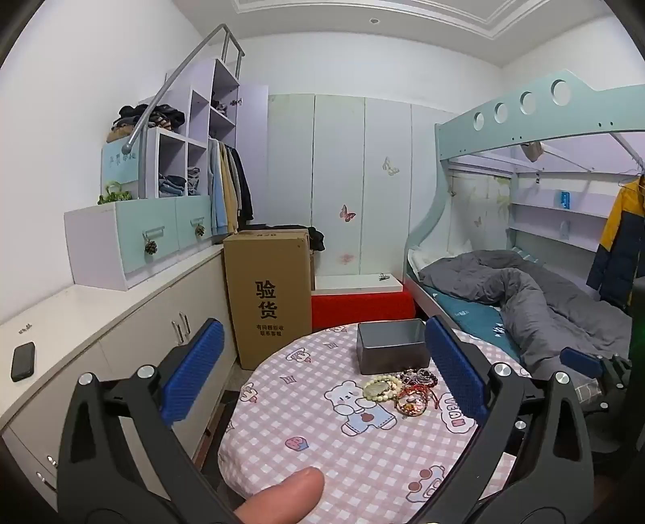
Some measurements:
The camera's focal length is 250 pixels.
What distance is pixel [432, 433] from the camera at? Use a full sentence. The z-distance from the camera to pixel [432, 433] is 0.27 metres.
How far away does pixel [348, 248] sit from the point where this was shot? Use a full sentence. In camera coordinates, pixel [348, 248] has a depth of 1.98 metres.
How far off is pixel [327, 61] from whoever took this picture? Use a full sentence. The estimated depth of pixel [327, 61] from the camera is 1.65 metres.
